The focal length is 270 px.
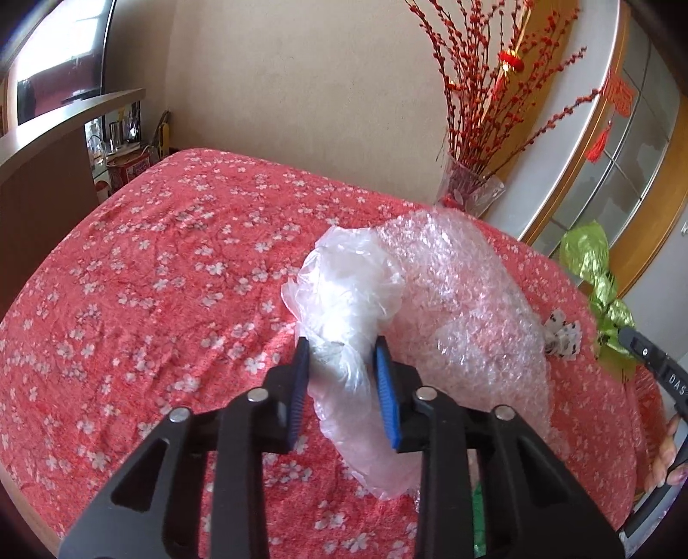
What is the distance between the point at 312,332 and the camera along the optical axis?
11.8cm

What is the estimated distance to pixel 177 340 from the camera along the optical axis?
0.123 meters

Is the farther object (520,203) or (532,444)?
(520,203)

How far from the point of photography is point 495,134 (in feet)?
1.195

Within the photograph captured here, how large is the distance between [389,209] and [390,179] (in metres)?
0.572

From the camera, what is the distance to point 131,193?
19.1 centimetres

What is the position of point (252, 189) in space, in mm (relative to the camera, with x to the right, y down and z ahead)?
(-87, -89, 237)

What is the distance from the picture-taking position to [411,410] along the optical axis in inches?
2.86

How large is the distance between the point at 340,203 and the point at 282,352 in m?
0.168

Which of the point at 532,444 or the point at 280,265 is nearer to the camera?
the point at 532,444

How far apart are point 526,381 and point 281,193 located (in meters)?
0.254

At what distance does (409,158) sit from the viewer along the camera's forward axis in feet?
2.352

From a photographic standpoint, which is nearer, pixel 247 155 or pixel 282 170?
pixel 282 170

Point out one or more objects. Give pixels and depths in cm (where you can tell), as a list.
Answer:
- crumpled clear plastic bag (348, 293)
- red flowered tablecloth (151, 280): 14.2 cm

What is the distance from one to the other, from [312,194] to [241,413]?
0.227 meters

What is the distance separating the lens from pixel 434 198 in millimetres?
797

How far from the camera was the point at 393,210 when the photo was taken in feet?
0.884

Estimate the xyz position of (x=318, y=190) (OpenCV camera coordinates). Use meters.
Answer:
(-0.024, -0.095, 0.265)
